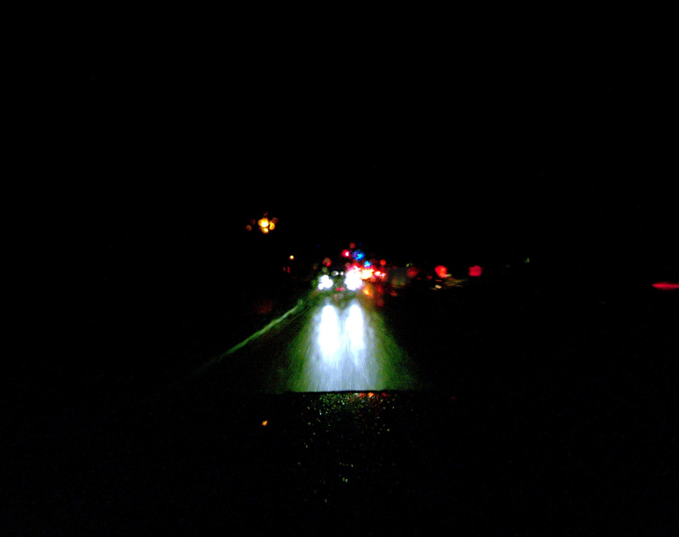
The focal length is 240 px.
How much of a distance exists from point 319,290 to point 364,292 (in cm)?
382

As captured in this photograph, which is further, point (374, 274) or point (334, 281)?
point (374, 274)

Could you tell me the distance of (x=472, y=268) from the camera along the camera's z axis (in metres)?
11.8

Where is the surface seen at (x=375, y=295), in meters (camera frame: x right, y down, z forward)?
(2.20, 1.51, 15.08)

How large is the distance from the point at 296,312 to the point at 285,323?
1.86 metres

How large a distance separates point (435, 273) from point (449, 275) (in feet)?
4.43

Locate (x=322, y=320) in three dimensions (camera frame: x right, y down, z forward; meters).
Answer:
(-0.63, 1.66, 8.14)

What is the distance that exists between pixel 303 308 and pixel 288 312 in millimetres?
1697

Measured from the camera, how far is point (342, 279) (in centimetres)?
1486

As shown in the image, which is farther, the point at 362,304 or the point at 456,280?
the point at 456,280

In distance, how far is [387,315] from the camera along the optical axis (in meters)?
8.61

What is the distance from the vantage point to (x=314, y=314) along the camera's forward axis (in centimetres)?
922

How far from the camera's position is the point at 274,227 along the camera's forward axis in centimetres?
2145

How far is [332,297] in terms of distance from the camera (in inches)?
523

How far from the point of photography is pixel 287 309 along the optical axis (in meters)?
9.59

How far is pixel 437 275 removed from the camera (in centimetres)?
1292

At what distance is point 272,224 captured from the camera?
2187 centimetres

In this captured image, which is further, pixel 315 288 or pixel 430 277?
pixel 315 288

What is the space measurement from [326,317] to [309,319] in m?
0.64

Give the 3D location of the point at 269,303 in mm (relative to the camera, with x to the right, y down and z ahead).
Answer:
(-3507, 1583, 11799)

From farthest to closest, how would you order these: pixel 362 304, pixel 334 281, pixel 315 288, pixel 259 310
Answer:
pixel 315 288
pixel 334 281
pixel 362 304
pixel 259 310

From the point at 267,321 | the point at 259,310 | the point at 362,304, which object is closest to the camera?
the point at 267,321

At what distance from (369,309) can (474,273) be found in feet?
19.9
